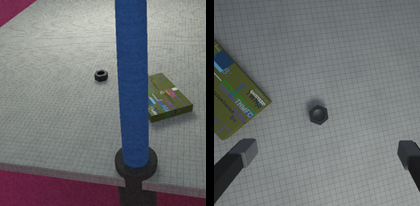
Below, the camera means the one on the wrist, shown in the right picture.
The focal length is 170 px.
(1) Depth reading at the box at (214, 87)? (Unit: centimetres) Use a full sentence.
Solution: The box at (214, 87) is at a depth of 36.4 cm.
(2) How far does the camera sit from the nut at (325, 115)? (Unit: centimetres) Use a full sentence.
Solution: Along the camera's viewing axis, the nut at (325, 115) is 37.1 cm out.
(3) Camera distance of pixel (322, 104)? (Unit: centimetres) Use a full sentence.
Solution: Looking through the camera, pixel (322, 104) is about 39.3 cm away.
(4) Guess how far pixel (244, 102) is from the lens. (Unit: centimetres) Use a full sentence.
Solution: The camera sees pixel (244, 102) at a depth of 36.5 cm.
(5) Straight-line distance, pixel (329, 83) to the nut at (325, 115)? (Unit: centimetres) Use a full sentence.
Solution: From pixel (329, 83) to the nut at (325, 115) it is 7.5 cm.
